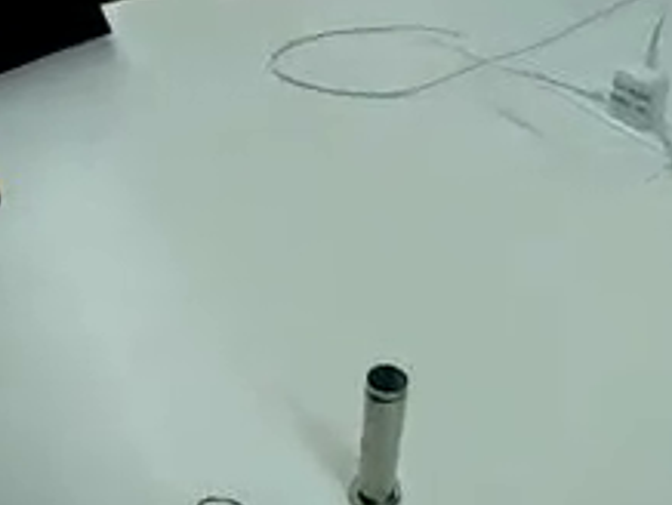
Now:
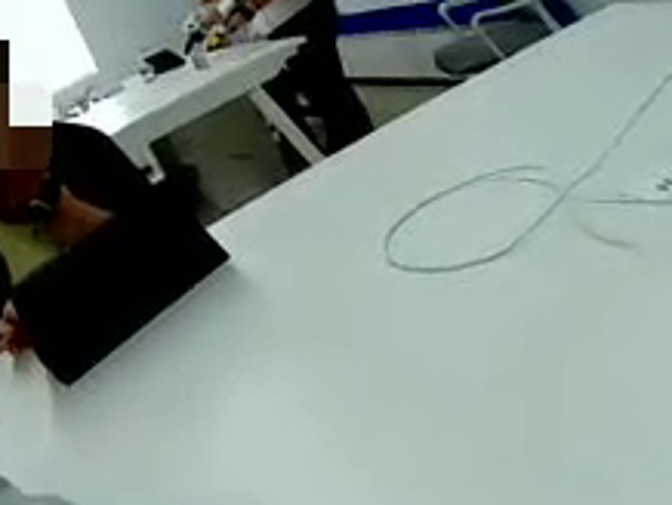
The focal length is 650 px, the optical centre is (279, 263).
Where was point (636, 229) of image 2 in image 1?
[550, 119]
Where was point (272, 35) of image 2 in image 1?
out of view
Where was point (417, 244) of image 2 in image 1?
[309, 64]
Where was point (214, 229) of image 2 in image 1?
[107, 8]
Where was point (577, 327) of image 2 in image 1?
[459, 182]
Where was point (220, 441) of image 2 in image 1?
[26, 192]
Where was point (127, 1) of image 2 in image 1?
out of view
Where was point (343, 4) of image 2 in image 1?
out of view
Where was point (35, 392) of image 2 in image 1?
out of view
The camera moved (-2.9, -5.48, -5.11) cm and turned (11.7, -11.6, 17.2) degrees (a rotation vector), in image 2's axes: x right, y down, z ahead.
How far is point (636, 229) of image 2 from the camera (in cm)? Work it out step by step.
Match in image 1: (550, 119)
Lens distortion: too large to triangulate
Estimated depth ≈ 43.7 cm
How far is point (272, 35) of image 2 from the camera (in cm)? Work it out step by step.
Match in image 1: out of view, so can't triangulate
Estimated depth ≈ 256.7 cm
